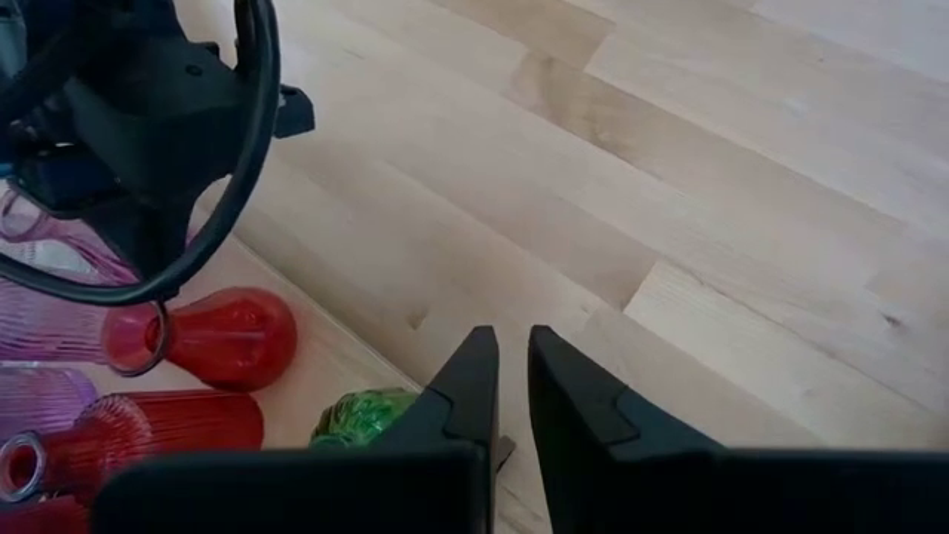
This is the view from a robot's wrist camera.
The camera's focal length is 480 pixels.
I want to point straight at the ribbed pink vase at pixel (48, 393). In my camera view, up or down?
Down
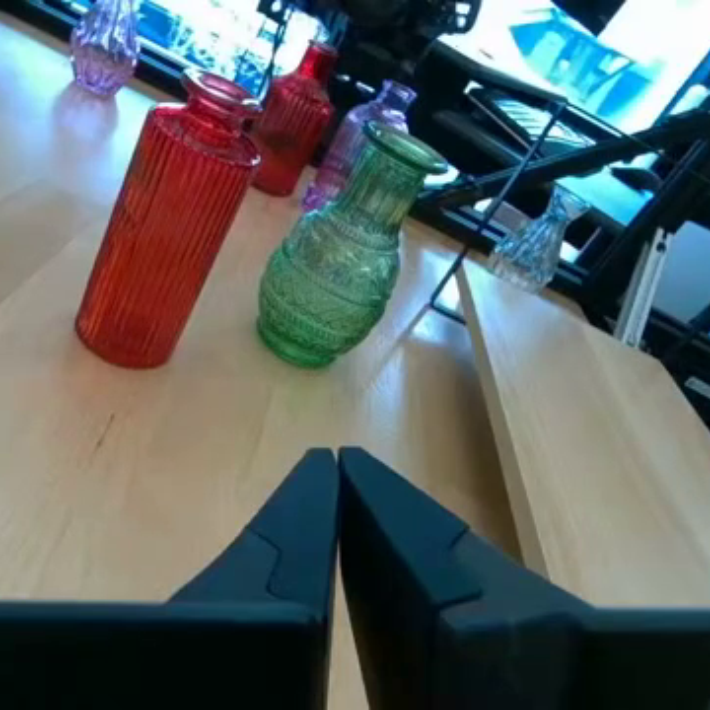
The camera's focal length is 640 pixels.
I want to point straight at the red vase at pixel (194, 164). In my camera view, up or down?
Up
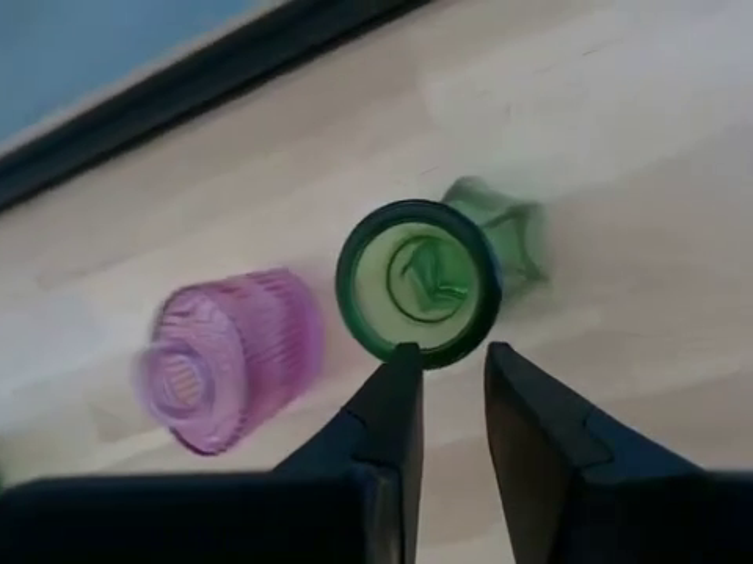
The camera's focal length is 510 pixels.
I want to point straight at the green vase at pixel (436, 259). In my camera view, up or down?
Up
